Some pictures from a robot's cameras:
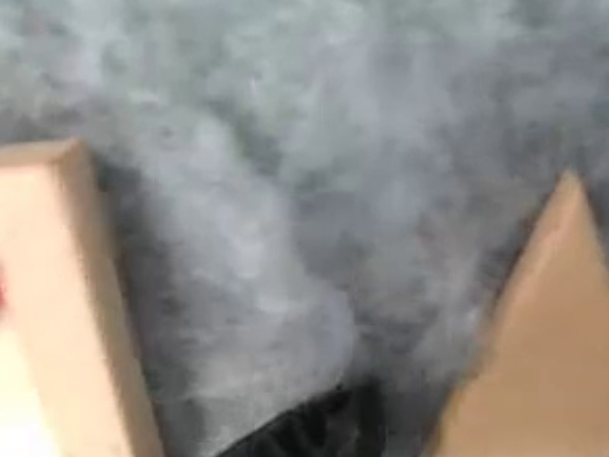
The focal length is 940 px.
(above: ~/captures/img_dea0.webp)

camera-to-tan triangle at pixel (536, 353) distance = 10.9 centimetres
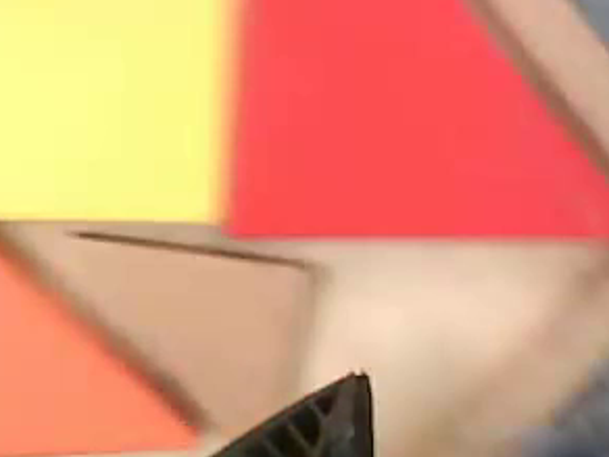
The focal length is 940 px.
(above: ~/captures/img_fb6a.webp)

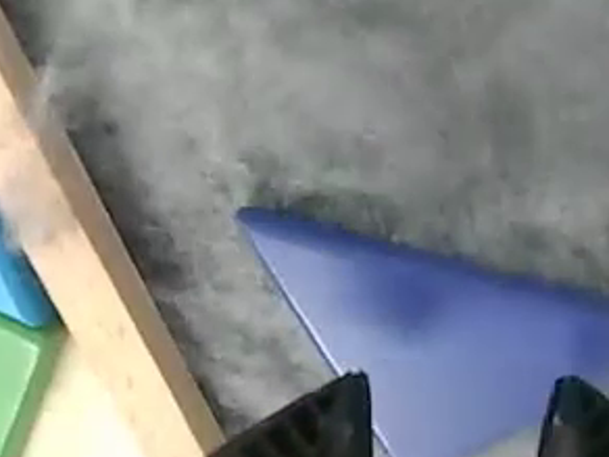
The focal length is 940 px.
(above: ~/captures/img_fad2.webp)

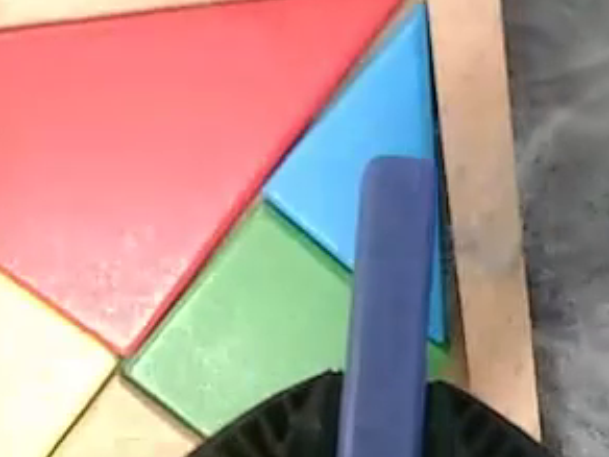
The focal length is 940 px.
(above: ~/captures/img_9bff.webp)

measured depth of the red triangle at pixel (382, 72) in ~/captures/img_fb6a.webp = 14.3 centimetres
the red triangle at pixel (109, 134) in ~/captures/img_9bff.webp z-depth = 13.9 centimetres
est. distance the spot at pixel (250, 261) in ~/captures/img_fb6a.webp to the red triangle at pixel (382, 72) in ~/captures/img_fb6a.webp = 3.5 centimetres
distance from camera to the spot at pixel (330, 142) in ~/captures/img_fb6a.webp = 14.4 centimetres
